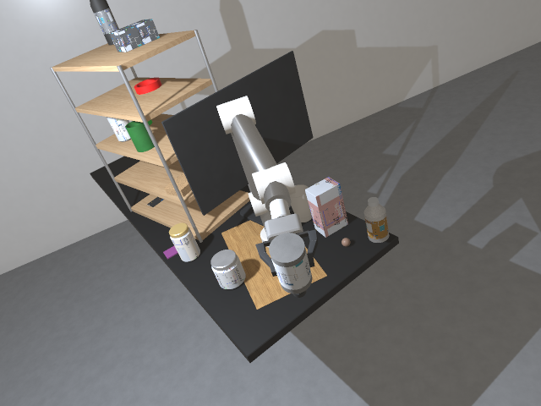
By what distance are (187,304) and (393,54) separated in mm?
2875

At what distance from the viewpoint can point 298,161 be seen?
3.642 meters

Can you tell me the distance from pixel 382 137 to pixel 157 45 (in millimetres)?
2683

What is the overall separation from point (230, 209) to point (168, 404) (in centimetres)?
109.5

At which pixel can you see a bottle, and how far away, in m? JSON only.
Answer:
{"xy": [376, 221], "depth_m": 1.200}

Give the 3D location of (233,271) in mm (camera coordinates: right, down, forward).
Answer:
(-108, 203, 1215)

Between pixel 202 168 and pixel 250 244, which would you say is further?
pixel 250 244

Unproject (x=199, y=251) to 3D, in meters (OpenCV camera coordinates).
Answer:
(-0.246, 0.168, 1.424)

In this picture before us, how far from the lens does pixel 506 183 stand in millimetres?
2668

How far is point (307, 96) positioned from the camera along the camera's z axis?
368.3 centimetres

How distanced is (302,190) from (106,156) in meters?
2.372

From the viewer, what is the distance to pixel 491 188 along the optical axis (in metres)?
2.668

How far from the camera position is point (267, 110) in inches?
55.94

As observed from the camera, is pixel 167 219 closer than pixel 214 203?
No

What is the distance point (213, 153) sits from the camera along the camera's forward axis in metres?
1.319

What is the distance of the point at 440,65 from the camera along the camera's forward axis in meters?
4.047

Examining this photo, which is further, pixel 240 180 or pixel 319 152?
pixel 319 152

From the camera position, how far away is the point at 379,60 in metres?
3.784
